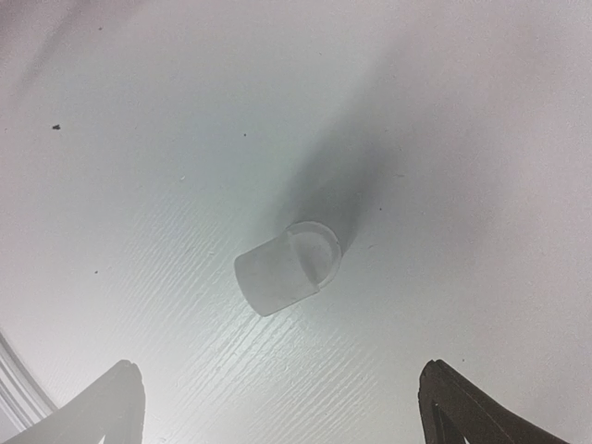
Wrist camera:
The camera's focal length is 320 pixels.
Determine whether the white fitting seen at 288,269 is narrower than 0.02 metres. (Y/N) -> N
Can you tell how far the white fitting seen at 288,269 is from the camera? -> 0.143 metres
